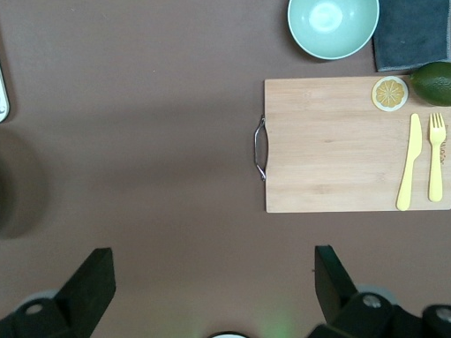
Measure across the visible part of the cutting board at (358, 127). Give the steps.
Real size ≈ 23.6 cm
Opposite edges: (358, 77), (359, 211)
Size in the image = √((359 − 358)² + (211 − 77)²) = 134 px
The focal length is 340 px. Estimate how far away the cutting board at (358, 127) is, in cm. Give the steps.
Depth = focal length × real size / size in the image = 340 × 23.6 / 134 = 59.9 cm
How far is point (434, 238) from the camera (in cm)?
61.7
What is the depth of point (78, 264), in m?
0.651
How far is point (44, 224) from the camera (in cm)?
63.7
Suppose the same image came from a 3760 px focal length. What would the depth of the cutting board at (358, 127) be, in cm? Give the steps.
Depth = focal length × real size / size in the image = 3760 × 23.6 / 134 = 662.2 cm
